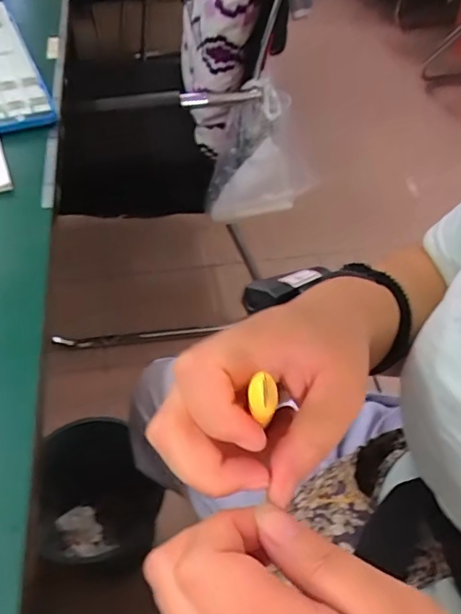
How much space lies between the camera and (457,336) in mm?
256

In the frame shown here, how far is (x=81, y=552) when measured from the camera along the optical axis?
908 millimetres

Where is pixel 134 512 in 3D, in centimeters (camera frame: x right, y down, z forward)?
(-17.0, 36.5, 92.1)

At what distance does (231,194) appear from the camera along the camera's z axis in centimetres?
95.4

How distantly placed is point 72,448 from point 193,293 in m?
0.662

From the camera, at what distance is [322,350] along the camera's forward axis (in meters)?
0.218

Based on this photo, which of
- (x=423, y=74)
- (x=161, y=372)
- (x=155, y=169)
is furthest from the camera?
(x=423, y=74)

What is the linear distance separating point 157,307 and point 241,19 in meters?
0.812

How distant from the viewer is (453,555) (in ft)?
1.043

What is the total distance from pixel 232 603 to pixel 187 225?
1.228 metres

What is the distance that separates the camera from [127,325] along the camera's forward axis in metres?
1.403

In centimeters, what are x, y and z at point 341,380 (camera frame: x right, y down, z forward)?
(4.6, 3.1, 21.7)

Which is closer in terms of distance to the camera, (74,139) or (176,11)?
(74,139)

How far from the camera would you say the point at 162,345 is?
1229mm

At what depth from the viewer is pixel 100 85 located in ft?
4.104

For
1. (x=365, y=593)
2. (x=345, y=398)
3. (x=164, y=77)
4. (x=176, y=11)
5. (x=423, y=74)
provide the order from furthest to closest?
(x=423, y=74), (x=176, y=11), (x=164, y=77), (x=345, y=398), (x=365, y=593)

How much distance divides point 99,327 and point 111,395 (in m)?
0.261

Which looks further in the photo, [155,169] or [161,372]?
[155,169]

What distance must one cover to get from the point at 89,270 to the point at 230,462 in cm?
119.7

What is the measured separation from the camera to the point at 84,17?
1420 mm

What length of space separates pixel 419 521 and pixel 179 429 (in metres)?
0.221

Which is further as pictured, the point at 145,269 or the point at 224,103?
the point at 145,269

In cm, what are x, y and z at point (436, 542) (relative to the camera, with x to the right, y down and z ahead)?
(12.8, 14.6, 32.3)
